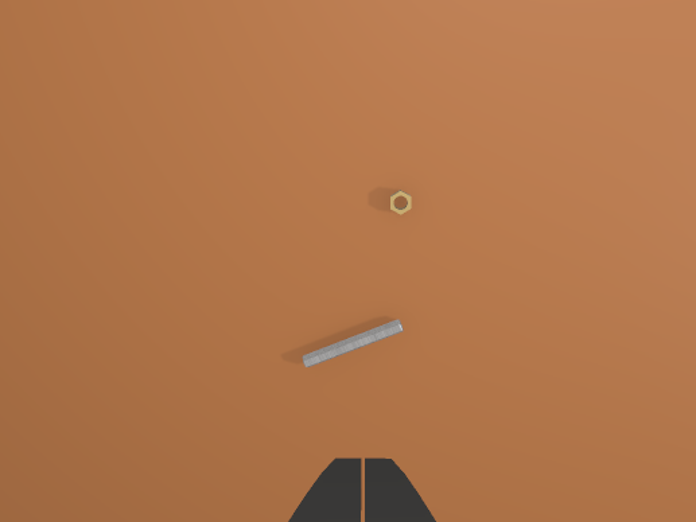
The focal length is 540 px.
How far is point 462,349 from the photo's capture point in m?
0.27

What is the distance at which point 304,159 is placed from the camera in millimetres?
256

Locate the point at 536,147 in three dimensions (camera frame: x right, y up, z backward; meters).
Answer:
(0.086, 0.052, -0.247)

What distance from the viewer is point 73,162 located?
0.26 metres

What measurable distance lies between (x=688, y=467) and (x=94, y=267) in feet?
1.07

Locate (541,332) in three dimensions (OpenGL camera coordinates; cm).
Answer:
(9.7, -3.6, -26.9)

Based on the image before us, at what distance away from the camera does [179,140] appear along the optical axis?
0.26 m

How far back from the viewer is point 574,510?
11.54 inches

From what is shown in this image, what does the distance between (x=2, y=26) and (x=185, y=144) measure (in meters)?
0.09

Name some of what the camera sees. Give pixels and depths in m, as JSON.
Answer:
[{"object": "nut", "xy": [400, 194], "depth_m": 0.252}]

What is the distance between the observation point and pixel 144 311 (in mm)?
280

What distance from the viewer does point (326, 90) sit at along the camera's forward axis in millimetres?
248

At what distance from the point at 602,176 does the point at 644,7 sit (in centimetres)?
7.2

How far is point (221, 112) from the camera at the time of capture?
253mm

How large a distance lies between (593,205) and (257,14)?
175 millimetres
